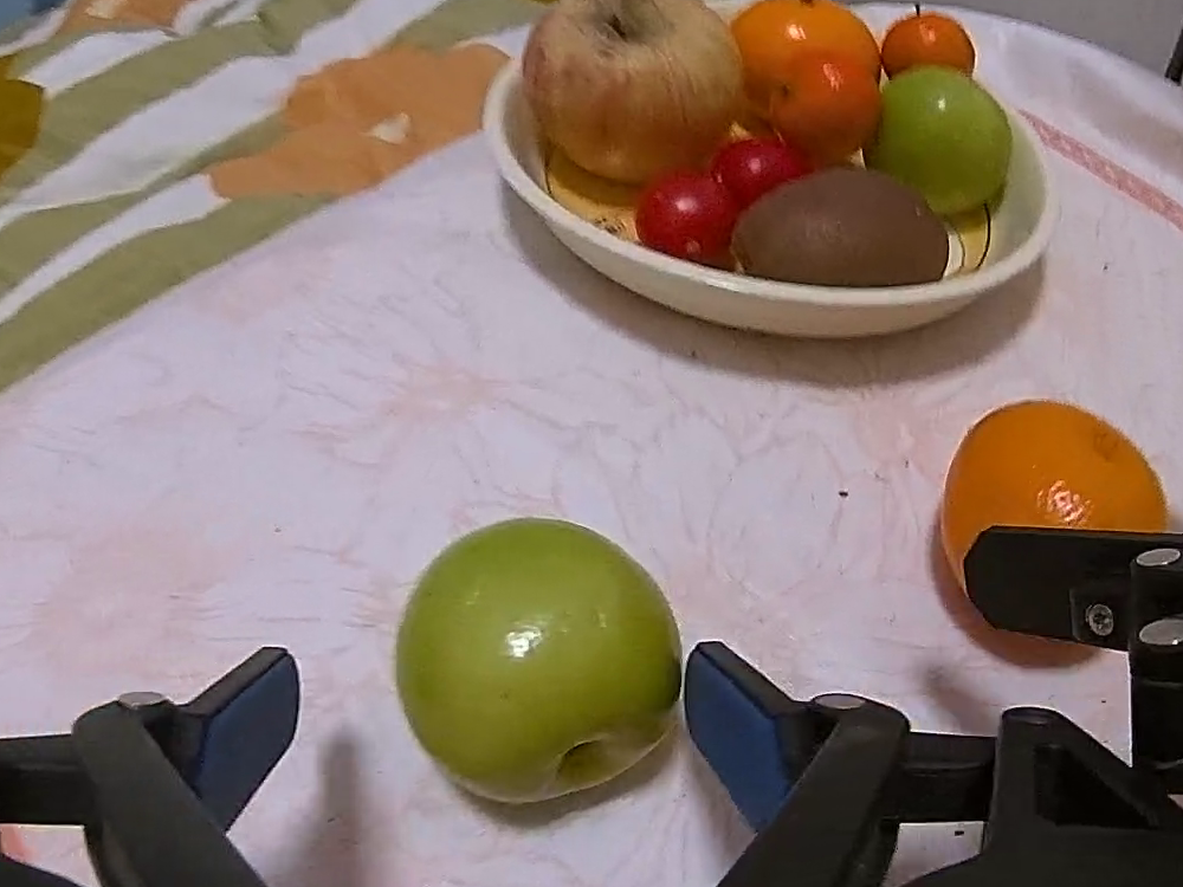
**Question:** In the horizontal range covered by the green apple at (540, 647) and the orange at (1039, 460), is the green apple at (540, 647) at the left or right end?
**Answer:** Left

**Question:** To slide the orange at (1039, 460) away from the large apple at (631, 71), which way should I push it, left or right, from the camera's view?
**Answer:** Right

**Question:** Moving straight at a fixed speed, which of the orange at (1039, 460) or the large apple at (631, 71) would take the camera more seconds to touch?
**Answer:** The large apple

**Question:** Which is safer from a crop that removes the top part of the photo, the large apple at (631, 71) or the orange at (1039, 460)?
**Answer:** The orange

